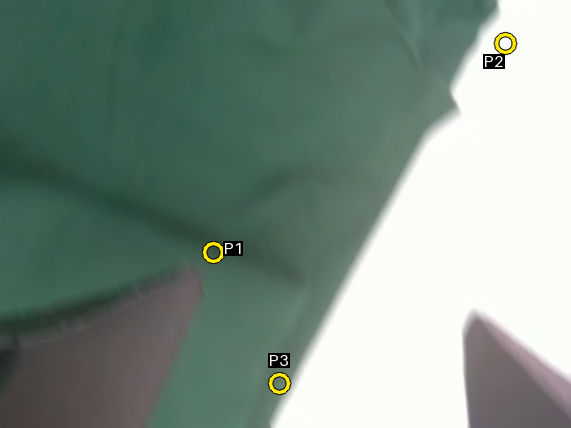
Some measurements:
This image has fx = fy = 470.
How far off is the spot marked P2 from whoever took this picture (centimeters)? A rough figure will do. 35 cm.
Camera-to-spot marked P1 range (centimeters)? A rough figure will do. 25 cm.
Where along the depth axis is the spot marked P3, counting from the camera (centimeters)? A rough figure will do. 29 cm.
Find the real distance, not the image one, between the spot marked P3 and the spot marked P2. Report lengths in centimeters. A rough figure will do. 29 cm.
